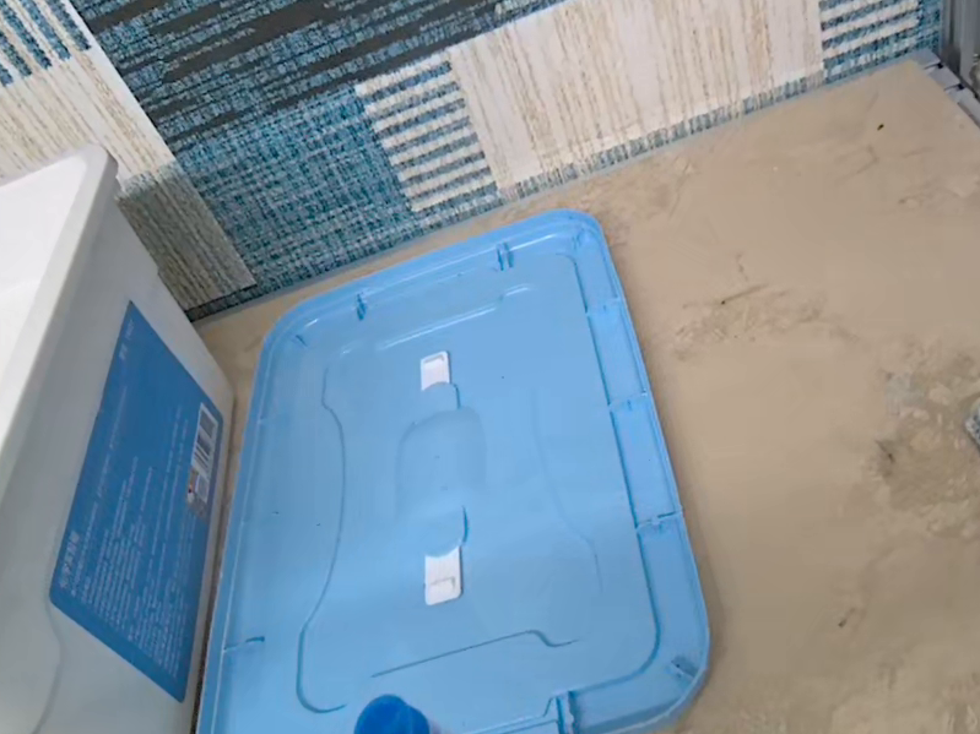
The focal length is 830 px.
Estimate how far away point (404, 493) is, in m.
0.46
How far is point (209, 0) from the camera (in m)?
0.54
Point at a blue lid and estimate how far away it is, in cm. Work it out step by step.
Location: (456, 480)
Opposite edges: (221, 571), (670, 459)
Size in the image = sqrt((670 - 221)**2 + (571 - 459)**2) = 463 px
Physical size ~ 25.3 cm
Depth = focal length * physical size / size in the image = 830 * 25.3 / 463 = 45.4 cm
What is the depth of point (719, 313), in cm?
48.0
